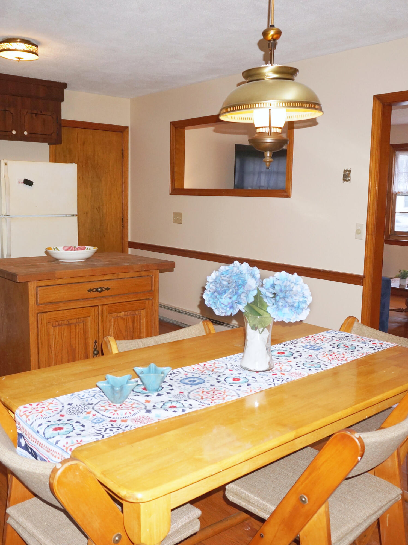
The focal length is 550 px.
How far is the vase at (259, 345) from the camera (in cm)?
203.7
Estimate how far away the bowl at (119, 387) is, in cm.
166.5
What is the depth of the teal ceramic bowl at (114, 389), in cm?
166.5
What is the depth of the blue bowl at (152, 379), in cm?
178.0
